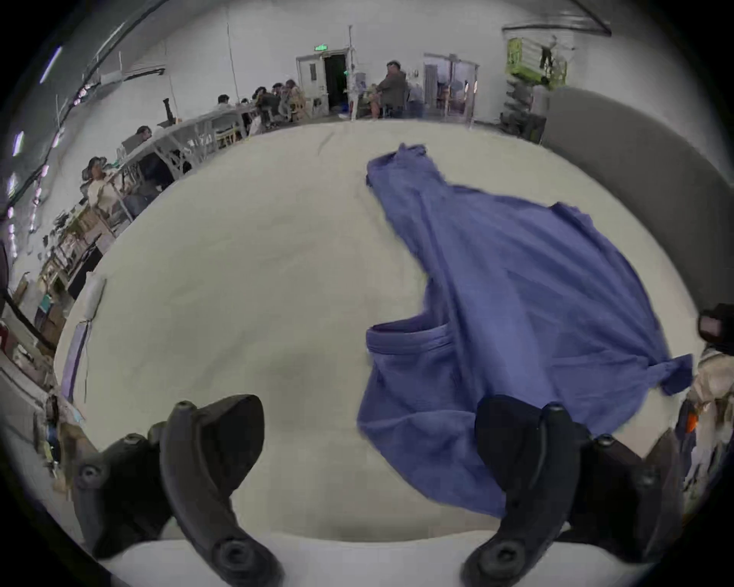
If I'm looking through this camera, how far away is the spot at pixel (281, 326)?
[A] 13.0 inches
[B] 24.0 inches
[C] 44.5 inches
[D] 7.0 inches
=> D
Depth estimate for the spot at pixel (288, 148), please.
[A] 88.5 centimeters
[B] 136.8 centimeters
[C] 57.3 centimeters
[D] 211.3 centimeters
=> C
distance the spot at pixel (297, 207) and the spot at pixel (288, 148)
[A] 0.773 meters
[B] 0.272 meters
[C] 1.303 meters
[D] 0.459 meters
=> D
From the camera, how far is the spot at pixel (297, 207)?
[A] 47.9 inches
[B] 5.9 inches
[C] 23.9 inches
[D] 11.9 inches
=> D
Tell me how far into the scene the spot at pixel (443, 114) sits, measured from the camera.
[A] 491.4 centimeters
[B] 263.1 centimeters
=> A
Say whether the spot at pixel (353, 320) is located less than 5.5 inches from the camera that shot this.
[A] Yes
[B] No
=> B
